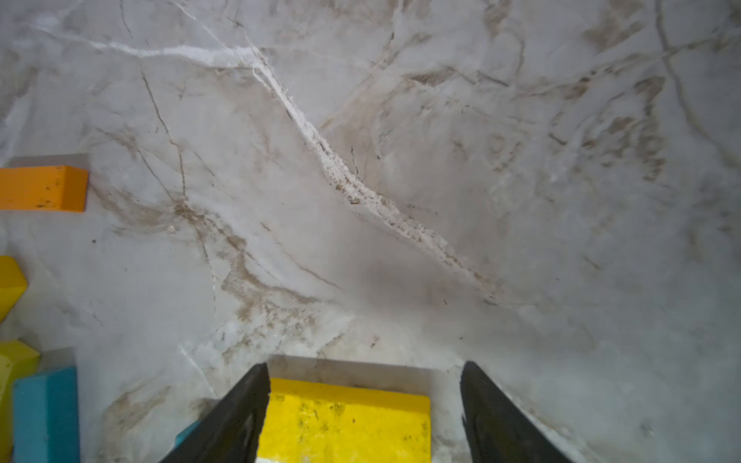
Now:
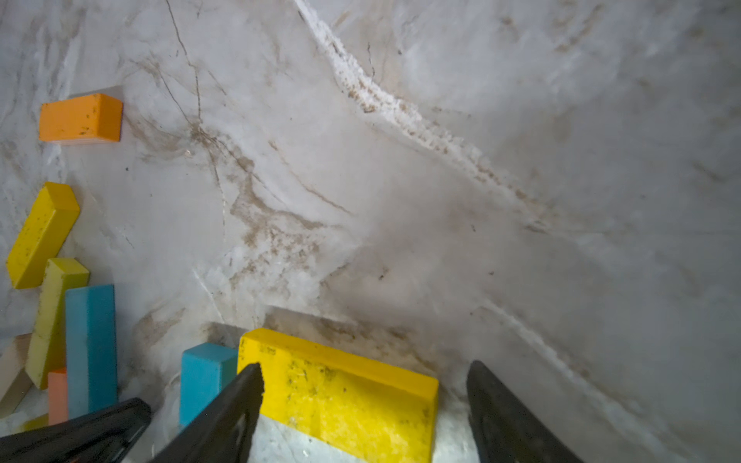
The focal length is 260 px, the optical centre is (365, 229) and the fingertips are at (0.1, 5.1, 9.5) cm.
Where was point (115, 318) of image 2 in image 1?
[78, 404]
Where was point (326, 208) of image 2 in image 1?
[320, 285]
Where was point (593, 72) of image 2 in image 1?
[519, 189]
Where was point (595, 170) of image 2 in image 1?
[526, 259]
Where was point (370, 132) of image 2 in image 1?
[356, 220]
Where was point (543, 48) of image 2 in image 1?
[485, 167]
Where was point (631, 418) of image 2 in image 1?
[564, 441]
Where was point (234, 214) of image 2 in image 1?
[226, 289]
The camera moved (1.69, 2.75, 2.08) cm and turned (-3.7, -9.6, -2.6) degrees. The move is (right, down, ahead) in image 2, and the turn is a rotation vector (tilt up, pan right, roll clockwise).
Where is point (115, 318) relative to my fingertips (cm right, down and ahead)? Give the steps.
Match in image 1: (78, 404)
Lens distortion: small
Without the rotation = (78, 404) rotated by (3.7, 9.6, 2.6) degrees = (162, 348)
Parallax in x = 162 - 115 = 47 px
Pixels from centre = 162 - 365 = -203 px
Depth = (focal length * move right - pixels from centre * move ahead) / parallax = (260 * 1.69 - (-203) * 2.08) / 47 = (439.4 - (-422.24)) / 47 = 861.64 / 47 = 18.3 cm
Right of the camera ≈ -17.7 cm
Down from the camera ≈ 5.9 cm
Offset = (right, down, depth) - fingertips = (-17.7, 5.9, 18.3) - (0.1, 5.1, 9.5) = (-17.8, 0.8, 8.8) cm
Between the fingers? no
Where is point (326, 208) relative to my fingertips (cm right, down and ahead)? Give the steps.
Match in image 1: (320, 285)
Lens distortion: small, but non-square pixels can throw off triangulation
Depth by eye ≈ 12.3 cm
Right of the camera = (x - centre x) * depth / focal length = (326 - 365) * 12.3 / 260 = -1.8 cm
Down from the camera = (y - centre y) * depth / focal length = (208 - 229) * 12.3 / 260 = -1.0 cm
Offset = (right, down, depth) - fingertips = (-1.8, -1.0, 12.3) - (0.1, 5.1, 9.5) = (-1.9, -6.1, 2.8) cm
Between the fingers? no
